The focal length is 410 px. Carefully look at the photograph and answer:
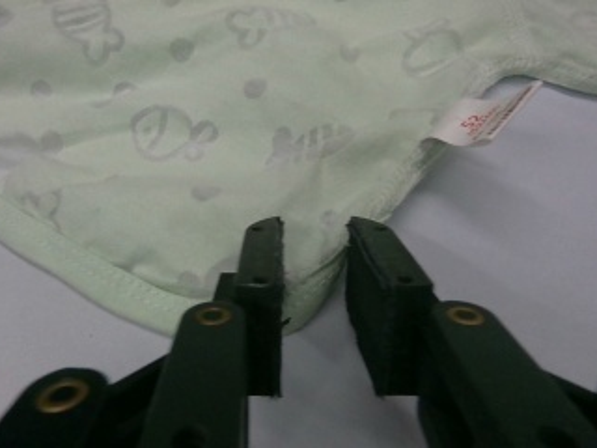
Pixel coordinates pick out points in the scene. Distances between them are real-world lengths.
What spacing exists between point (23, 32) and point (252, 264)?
0.15 meters

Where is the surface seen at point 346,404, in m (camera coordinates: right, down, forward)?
(0.011, 0.043, 0.097)

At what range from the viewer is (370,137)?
0.354 feet

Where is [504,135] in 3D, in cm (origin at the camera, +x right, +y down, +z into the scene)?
(6.6, -2.8, 13.2)

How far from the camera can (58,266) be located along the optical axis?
0.10m

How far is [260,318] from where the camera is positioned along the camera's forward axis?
71 mm

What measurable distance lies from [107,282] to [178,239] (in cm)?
1.9

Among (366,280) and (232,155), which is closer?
(366,280)

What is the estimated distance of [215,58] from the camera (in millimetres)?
137

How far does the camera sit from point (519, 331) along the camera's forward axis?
104 millimetres

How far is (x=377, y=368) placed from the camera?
2.93 inches

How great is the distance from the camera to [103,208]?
4.04 inches

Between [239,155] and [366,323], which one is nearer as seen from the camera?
[366,323]

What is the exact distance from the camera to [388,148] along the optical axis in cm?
10.6

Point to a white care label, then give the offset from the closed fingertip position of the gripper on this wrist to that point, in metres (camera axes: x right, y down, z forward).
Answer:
(487, 116), offset (0.041, -0.032, -0.014)

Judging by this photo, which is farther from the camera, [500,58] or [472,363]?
[500,58]

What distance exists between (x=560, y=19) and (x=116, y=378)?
0.17 metres
